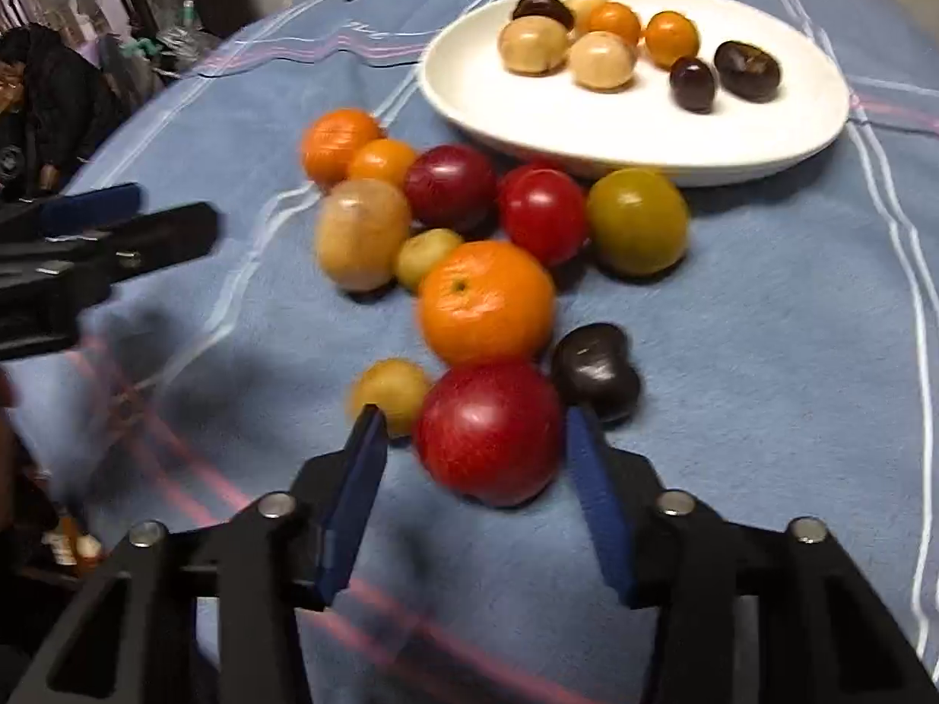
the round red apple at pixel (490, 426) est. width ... 3.9 cm
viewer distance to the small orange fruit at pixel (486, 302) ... 13.7 cm
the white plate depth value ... 22.5 cm
